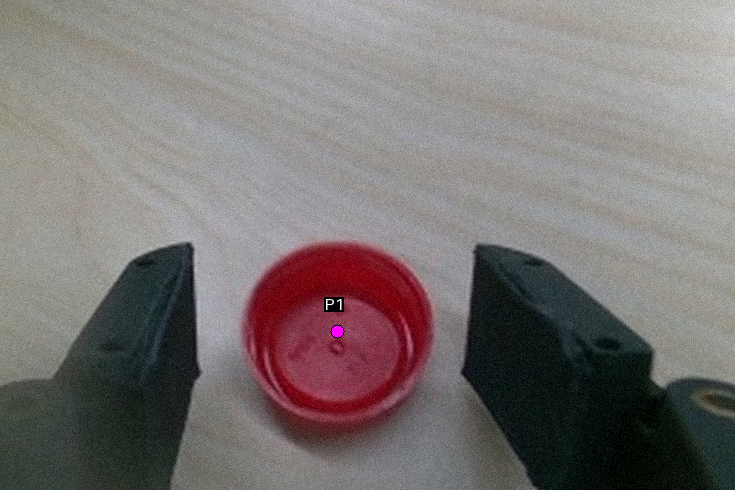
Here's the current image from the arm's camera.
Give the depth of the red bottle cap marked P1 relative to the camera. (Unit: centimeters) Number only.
10.0
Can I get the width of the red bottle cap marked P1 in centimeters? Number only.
2.9
